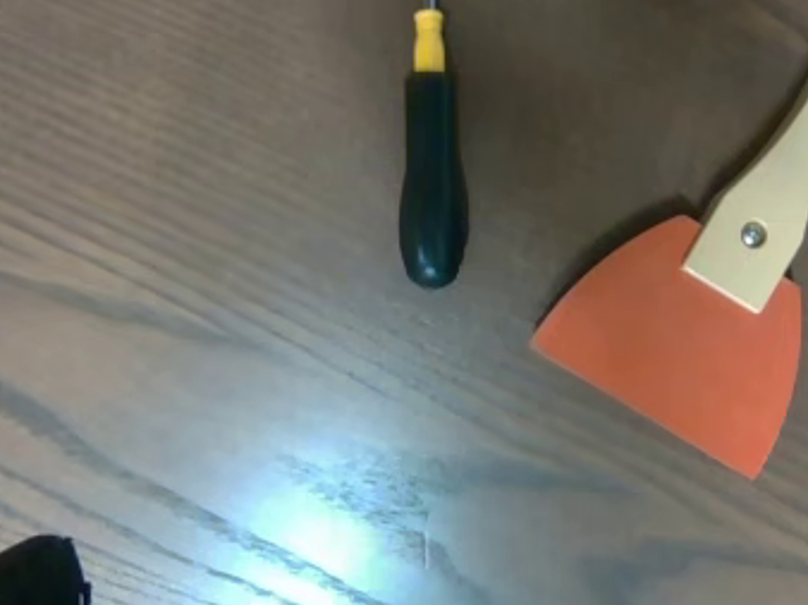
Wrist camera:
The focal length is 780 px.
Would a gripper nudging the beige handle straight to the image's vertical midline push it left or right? Left.
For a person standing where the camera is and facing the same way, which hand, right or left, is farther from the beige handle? Left.
